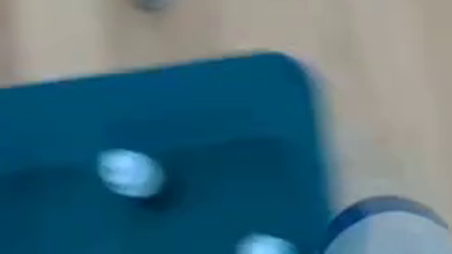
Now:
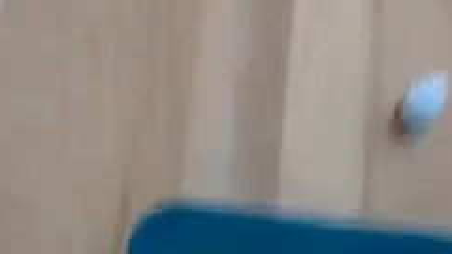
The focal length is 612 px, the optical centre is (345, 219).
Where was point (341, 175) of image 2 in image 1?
[86, 56]
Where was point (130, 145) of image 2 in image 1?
out of view
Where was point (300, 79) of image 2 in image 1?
out of view
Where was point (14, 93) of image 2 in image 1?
out of view
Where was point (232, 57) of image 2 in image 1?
out of view
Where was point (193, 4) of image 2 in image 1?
out of view
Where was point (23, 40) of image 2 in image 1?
out of view
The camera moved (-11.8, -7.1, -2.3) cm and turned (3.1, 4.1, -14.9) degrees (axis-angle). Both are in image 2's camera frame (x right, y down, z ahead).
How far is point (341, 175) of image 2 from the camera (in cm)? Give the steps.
In image 1: (86, 56)
Lens distortion: small
With the camera's turn undone = (86, 56) rotated by (-3.1, -4.1, 14.9) degrees = (86, 19)
Shift in x = 86 - 341 = -255 px
Pixels from centre = 86 - 345 = -259 px
Depth = (focal length * move right - pixels from centre * move ahead) / shift = (612 * (-11.8) - (-259) * (-2.3)) / (-255) = (-7221.6 - 595.7) / (-255) = -7817.3 / (-255) = 30.7 cm
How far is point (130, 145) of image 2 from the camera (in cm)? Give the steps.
In image 1: out of view, so can't triangulate
Depth by eye ≈ 28.9 cm
